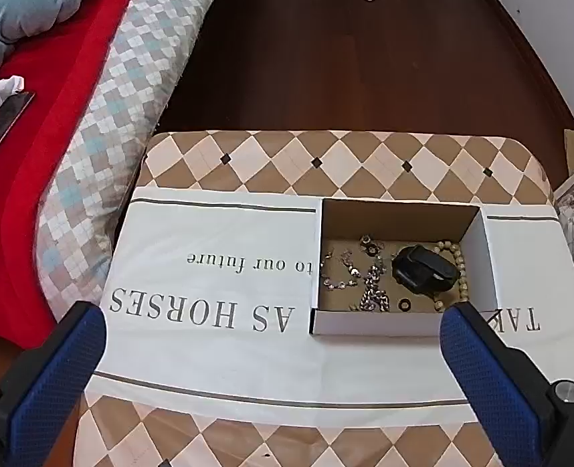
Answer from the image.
does the open cardboard box at (402, 323) sit further than 30 cm away from the lens
Options: Yes | No
Answer:
Yes
does the bed at (7, 152) sit further than 70 cm away from the lens
Options: No | Yes
Answer:
No
does pixel (360, 112) sit further than 200 cm away from the lens
Options: Yes | No
Answer:
No
does the black watch at (422, 269) sit further than 20 cm away from the lens
Options: Yes | No
Answer:
Yes
does pixel (455, 448) sit further than 60 cm away from the lens
Options: Yes | No
Answer:
No
does pixel (269, 180) sit further than 90 cm away from the lens
Options: No | Yes
Answer:
No
Checking: how far is pixel (114, 422) from my camera right now?
Options: 55 cm | 36 cm
Answer:
36 cm
From the camera's point of view, is pixel (301, 86) or pixel (511, 461) farther away?
Options: pixel (511, 461) | pixel (301, 86)
Answer:
pixel (301, 86)
